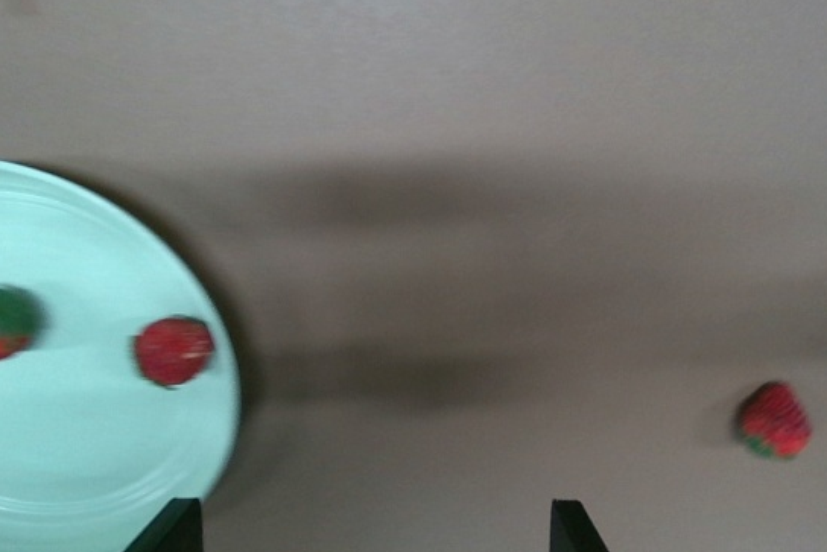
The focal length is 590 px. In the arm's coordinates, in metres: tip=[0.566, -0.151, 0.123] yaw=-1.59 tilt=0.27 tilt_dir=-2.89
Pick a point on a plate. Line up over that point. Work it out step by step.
Plate: at (61, 437)
Where the gripper would land: (373, 326)
Offset right in the image ≈ -0.154 m
Offset up in the image ≈ -0.047 m
Image right, in the arm's axes = (cos(yaw), sin(yaw)) = (cos(-1.59), sin(-1.59)) = (-0.019, -1.000)
Image up, in the arm's axes = (-sin(yaw), cos(yaw)) = (1.000, -0.019)
Move = offset right × image right + offset up × image up = -0.154 × (-0.019, -1.000) + (-0.047) × (1.000, -0.019) = (-0.044, 0.155) m
Target = tip + move = (0.566, -0.151) + (-0.044, 0.155) = (0.522, 0.004) m
Length of the move = √((-0.044)² + 0.155²) = 0.161 m
Lined up to begin with (within 0.02 m)? 0.161 ≥ 0.02, so no
